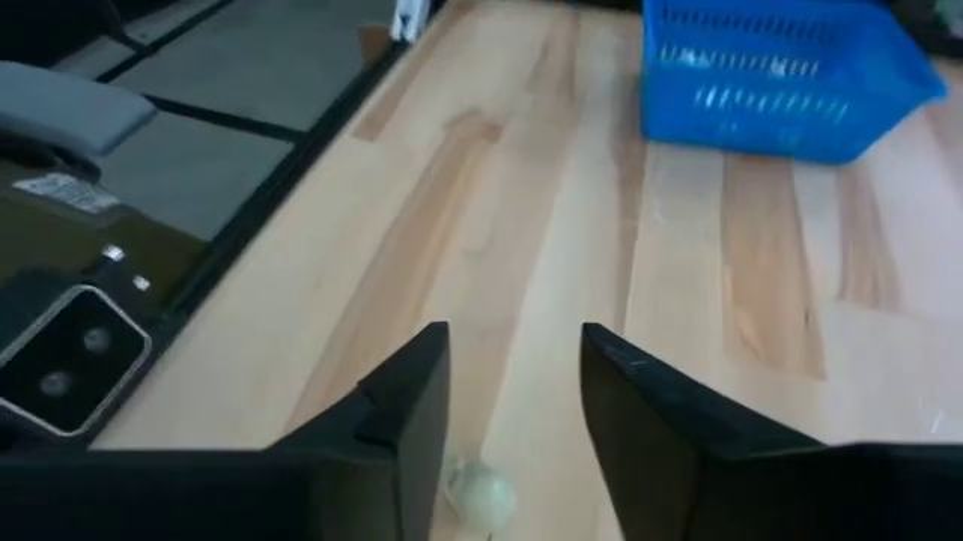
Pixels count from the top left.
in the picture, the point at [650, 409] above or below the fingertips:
below
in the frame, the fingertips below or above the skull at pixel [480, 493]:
above
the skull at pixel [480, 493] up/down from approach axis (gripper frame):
down 0.070 meters
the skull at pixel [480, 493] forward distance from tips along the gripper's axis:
0.028 meters
